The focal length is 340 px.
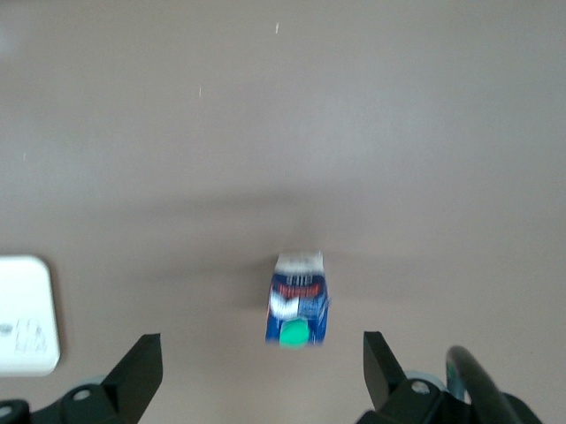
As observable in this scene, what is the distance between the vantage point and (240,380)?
0.629 meters

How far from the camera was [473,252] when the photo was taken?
57.2 cm

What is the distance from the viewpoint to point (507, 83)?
0.530 metres

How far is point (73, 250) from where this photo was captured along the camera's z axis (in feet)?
1.985

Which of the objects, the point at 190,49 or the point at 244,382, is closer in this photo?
the point at 190,49

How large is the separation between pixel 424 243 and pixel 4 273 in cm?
74.1

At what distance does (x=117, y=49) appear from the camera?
1.807ft

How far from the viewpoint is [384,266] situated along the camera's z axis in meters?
0.583

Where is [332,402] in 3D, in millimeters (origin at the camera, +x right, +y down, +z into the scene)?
(87, 349, 627)

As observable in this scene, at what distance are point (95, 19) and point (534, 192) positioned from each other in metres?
0.764

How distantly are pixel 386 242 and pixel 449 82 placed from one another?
10.75 inches

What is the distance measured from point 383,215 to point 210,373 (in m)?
0.425

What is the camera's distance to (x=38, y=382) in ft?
2.126

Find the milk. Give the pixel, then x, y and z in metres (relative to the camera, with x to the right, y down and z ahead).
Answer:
(297, 308), at (0.014, 0.110, 0.395)

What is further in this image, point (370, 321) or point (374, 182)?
point (370, 321)

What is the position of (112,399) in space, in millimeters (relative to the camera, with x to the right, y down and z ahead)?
(-56, 61, 110)

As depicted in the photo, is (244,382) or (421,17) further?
(244,382)

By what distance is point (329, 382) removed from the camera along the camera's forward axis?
2.039ft
